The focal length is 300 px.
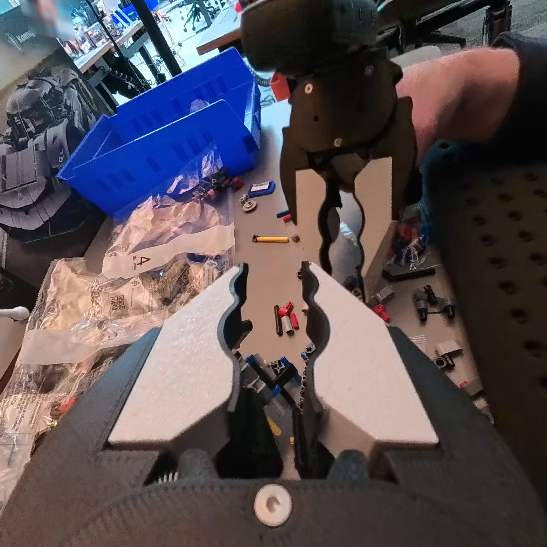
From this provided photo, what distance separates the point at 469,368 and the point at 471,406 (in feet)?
0.507

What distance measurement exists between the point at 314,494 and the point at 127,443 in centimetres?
3.9

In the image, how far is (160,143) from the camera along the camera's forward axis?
1.381ft

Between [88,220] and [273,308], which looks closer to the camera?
[273,308]

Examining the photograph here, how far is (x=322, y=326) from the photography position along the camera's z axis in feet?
0.313

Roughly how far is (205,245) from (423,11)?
38.2cm

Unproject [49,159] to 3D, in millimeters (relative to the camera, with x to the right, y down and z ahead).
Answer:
(-343, -170, 478)

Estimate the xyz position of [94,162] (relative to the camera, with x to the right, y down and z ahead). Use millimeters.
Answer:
(-250, -151, 437)

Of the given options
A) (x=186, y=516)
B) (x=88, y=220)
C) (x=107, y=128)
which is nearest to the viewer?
(x=186, y=516)

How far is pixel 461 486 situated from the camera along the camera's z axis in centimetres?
5.2

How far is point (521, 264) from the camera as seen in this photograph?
20.2 centimetres

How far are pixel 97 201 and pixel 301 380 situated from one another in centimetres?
44.8

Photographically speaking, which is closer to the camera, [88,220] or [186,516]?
[186,516]

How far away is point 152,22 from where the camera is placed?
1.249m

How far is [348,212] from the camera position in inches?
12.89

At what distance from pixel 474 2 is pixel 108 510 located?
565 millimetres

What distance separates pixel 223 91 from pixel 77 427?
1.992 feet

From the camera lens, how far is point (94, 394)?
0.231 feet

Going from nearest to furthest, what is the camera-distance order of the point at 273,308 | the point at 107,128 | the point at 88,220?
the point at 273,308 < the point at 88,220 < the point at 107,128

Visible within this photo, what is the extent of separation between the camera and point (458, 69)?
232mm

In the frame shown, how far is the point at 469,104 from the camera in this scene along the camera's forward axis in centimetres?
24.3

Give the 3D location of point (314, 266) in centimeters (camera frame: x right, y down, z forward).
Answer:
(1.7, -0.2, 12.7)

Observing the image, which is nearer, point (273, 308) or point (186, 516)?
point (186, 516)
